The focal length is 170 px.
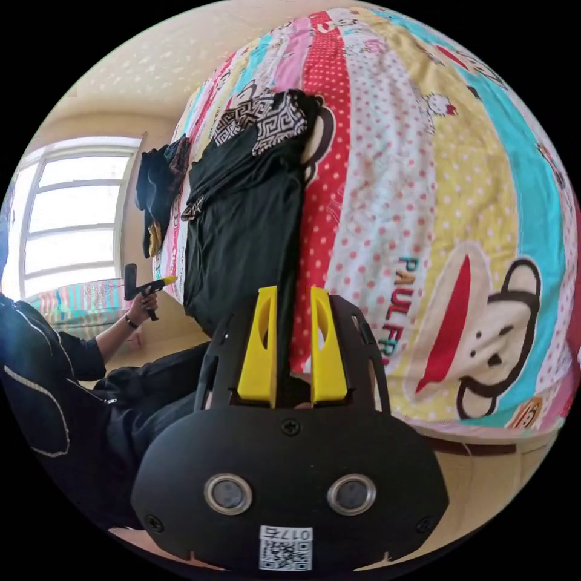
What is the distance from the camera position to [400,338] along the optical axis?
0.13 m

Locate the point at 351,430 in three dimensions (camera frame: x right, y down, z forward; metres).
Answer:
(0.020, 0.043, 0.042)

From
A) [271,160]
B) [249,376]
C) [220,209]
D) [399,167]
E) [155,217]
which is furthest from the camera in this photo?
[155,217]

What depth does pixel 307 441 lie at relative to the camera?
4.0cm

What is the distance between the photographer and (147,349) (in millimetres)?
1016

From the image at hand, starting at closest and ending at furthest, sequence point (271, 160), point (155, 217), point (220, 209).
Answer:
1. point (271, 160)
2. point (220, 209)
3. point (155, 217)

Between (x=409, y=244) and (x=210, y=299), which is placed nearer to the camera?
(x=409, y=244)

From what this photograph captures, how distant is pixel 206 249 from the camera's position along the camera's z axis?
32.7 centimetres

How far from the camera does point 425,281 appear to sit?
0.12 m

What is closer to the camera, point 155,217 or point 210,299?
point 210,299

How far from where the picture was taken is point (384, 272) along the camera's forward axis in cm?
13.9

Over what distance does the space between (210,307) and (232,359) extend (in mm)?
280

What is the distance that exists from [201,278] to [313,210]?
0.943ft

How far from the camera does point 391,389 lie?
0.454ft

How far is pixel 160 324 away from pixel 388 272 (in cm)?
156.3

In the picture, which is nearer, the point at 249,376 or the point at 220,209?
the point at 249,376

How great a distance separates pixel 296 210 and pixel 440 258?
6.12 inches

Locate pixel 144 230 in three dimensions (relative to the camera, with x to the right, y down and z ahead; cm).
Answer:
(-66.2, -30.0, 56.5)

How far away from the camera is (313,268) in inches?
7.13

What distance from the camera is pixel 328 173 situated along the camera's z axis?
0.16 m

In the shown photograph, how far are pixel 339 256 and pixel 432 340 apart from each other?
119 mm

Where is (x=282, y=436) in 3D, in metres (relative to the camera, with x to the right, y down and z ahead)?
(-0.003, 0.043, 0.042)

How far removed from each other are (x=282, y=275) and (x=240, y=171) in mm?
210
